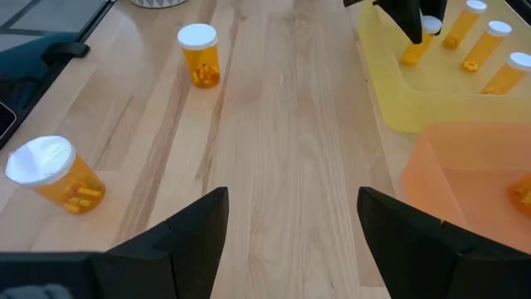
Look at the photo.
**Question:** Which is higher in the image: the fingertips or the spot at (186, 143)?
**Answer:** the spot at (186, 143)

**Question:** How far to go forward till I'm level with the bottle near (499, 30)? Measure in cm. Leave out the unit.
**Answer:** 26

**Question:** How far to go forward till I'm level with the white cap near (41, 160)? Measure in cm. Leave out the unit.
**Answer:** 9

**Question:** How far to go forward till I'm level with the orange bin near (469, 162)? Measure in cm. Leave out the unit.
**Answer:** 16

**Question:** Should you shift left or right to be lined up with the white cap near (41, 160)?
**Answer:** left

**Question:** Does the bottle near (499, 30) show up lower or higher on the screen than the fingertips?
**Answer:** higher

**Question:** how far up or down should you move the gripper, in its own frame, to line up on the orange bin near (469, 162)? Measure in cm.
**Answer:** 5 down

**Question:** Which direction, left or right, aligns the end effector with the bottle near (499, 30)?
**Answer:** right

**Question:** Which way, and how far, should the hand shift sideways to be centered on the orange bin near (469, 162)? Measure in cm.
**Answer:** 20 to the right

